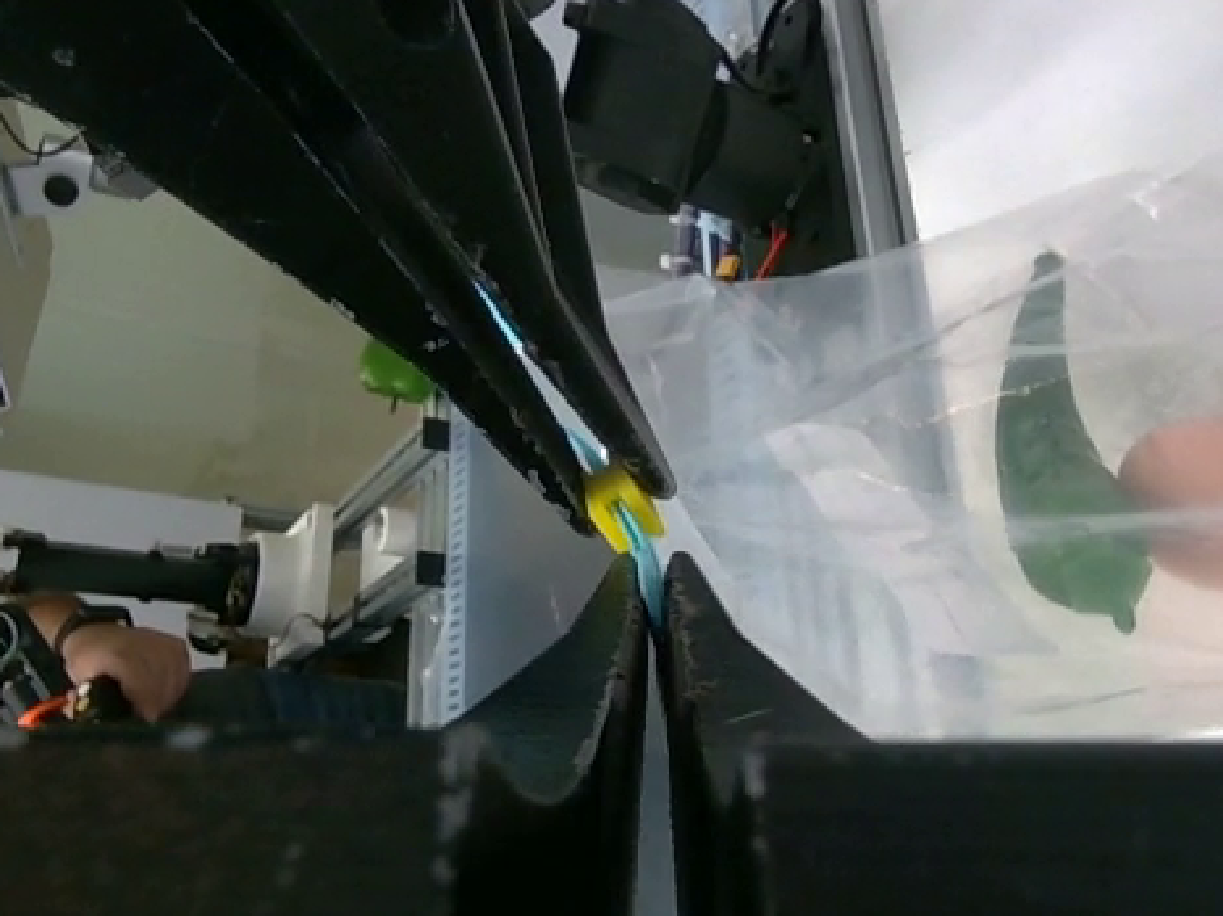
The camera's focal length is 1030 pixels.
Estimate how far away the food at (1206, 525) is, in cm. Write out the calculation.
True span: about 5.4 cm
Edges: (1199, 584), (1220, 417)
Span in the image = sqrt((1220 - 1199)^2 + (584 - 417)^2) = 168 px
Distance from the camera = focal length * true span / span in the image = 1030 * 5.4 / 168 = 33.1 cm
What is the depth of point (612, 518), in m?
0.168
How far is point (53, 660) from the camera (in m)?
0.873
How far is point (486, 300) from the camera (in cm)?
14.8
